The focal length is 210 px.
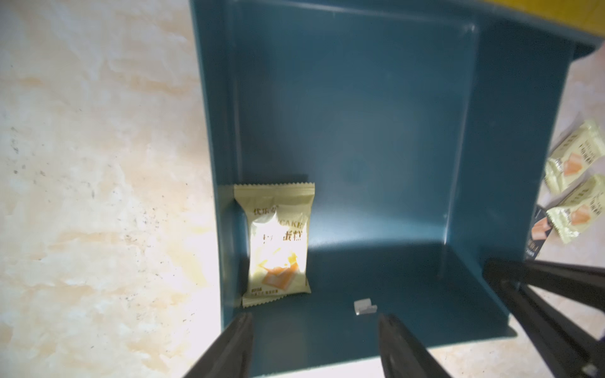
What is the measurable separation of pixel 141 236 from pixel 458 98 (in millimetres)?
316

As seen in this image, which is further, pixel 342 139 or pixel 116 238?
pixel 116 238

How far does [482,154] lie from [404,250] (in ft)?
0.337

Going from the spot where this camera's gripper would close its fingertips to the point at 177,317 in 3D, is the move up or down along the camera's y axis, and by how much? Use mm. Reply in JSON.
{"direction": "down", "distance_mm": 72}

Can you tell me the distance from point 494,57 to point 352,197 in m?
0.146

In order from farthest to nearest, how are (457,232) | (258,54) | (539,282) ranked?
(457,232) > (258,54) > (539,282)

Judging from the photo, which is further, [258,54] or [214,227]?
[214,227]

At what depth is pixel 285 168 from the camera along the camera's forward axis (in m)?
0.176

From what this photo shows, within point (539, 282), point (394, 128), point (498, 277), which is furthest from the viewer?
point (394, 128)

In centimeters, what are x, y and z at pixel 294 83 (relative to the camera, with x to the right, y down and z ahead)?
(-0.8, -7.9, 16.1)

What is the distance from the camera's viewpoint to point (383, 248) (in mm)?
206

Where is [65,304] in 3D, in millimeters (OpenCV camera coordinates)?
(-232, 100, 204)

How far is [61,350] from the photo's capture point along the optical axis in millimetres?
208

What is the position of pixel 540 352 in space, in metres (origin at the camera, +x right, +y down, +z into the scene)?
(0.125, 0.079, 0.112)

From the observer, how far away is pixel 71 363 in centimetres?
21.0

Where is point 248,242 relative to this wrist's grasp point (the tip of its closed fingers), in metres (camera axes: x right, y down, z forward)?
(-0.049, -0.012, 0.085)

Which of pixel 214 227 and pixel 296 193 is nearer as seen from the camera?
pixel 296 193

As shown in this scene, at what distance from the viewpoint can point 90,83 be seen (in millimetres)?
188

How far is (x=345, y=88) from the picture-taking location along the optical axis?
0.167m

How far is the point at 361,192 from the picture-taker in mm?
189

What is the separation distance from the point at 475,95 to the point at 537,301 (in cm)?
14.7

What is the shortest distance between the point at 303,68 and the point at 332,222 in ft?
0.396

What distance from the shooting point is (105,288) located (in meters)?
0.209

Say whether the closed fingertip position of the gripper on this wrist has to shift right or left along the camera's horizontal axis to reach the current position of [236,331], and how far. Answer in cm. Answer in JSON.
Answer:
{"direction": "left", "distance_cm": 2.5}

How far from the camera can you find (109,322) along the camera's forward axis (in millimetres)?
213

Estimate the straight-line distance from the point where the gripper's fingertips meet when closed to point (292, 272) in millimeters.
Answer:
94

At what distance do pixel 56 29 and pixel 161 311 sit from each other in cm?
25.6
